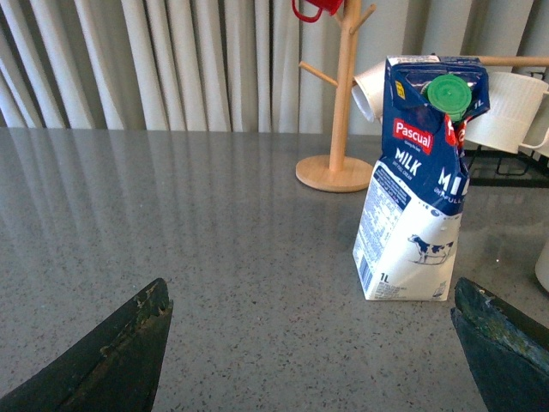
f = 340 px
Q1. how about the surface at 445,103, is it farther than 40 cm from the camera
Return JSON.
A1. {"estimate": false}

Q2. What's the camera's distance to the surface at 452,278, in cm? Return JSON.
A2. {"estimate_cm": 33.8}

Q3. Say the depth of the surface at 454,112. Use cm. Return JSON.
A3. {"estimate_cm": 22.4}

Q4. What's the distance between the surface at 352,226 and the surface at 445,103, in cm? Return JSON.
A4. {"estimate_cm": 21.7}

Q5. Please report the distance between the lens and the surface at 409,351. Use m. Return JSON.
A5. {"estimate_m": 0.260}

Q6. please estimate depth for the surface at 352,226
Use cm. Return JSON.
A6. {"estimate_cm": 42.3}

